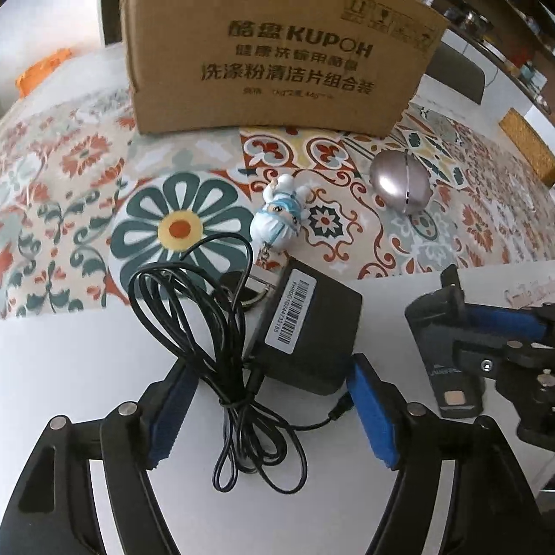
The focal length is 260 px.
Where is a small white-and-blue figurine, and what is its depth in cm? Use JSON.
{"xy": [276, 224], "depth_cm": 12.8}
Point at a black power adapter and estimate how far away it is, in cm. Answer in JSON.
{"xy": [302, 342], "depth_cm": 10.2}
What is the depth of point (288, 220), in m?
0.131
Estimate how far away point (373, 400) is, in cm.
8.0
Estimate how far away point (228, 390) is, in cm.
10.0
